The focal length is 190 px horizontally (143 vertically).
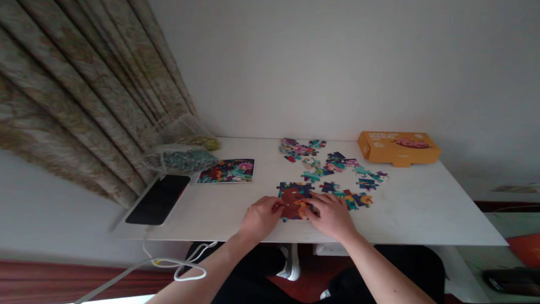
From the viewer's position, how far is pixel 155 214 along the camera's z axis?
536 mm

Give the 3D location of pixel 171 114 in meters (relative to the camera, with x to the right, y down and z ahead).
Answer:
(-0.284, -0.143, 0.615)

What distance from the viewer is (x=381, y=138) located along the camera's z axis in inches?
23.89

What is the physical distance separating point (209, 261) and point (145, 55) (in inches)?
22.54

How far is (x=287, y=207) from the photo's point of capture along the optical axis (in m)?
0.467

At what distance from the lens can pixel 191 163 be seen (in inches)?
22.50

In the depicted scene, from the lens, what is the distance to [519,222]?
0.561 m

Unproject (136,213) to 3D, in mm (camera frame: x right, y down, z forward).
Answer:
(-348, 219, 531)

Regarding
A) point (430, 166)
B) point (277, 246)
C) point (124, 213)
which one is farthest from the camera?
point (277, 246)

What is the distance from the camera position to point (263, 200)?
411 millimetres

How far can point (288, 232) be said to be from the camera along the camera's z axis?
418 mm

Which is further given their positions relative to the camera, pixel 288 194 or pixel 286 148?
pixel 286 148

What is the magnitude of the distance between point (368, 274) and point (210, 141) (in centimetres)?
60.7

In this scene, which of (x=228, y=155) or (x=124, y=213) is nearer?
(x=124, y=213)

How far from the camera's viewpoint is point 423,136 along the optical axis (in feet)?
1.934

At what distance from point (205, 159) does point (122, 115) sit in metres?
0.230

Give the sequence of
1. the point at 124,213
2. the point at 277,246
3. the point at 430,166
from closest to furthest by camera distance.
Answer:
the point at 124,213 < the point at 430,166 < the point at 277,246

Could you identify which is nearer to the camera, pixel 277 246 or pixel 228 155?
pixel 228 155

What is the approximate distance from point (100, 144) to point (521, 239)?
1.223 metres

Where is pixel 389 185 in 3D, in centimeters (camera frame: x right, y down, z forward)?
(35.2, 13.2, 50.1)

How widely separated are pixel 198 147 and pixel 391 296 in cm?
56.6

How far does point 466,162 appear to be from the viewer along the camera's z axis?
2.692ft

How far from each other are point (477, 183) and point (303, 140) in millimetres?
1084
